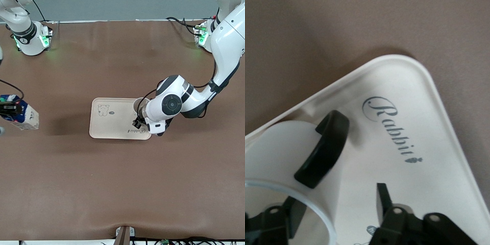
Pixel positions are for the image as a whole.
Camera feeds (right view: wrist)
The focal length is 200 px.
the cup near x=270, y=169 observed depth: 11.7 centimeters
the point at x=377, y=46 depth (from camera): 15.8 centimeters
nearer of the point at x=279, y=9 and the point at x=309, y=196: The point at x=309, y=196
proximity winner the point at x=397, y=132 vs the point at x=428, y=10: The point at x=428, y=10
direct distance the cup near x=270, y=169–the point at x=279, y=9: 11.7 centimeters
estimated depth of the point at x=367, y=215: 25.3 centimeters
